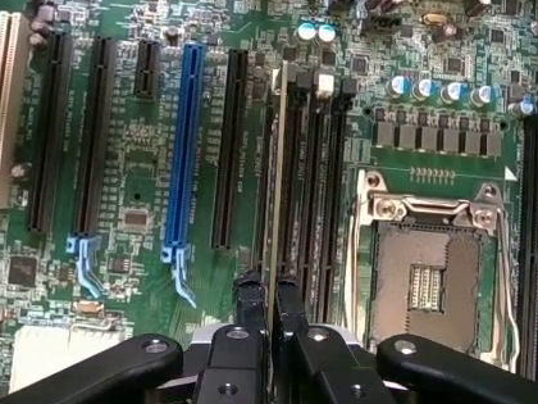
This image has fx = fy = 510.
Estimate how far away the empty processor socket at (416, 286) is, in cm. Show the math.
Real size ≈ 4.8 cm
Edge pixels: (375, 284), (477, 289)
Size in pixels = √((477 − 375)² + (289 − 284)²) = 102 px
Depth = focal length × real size / size in pixels = 510 × 4.8 / 102 = 24.0 cm
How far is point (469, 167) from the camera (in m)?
0.24
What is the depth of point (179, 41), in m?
0.24
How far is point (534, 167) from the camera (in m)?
0.23
